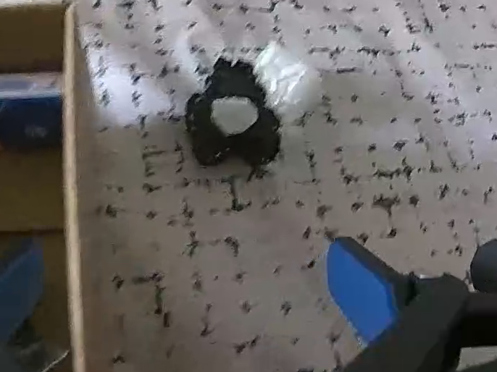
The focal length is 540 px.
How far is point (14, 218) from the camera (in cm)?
27.2
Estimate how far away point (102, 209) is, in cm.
28.8
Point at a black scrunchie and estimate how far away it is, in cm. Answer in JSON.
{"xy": [232, 80], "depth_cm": 32.3}
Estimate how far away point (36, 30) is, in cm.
25.1
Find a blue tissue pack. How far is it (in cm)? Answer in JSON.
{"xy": [15, 109], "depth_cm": 26.2}
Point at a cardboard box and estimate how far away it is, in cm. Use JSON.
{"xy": [23, 195], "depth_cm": 27.9}
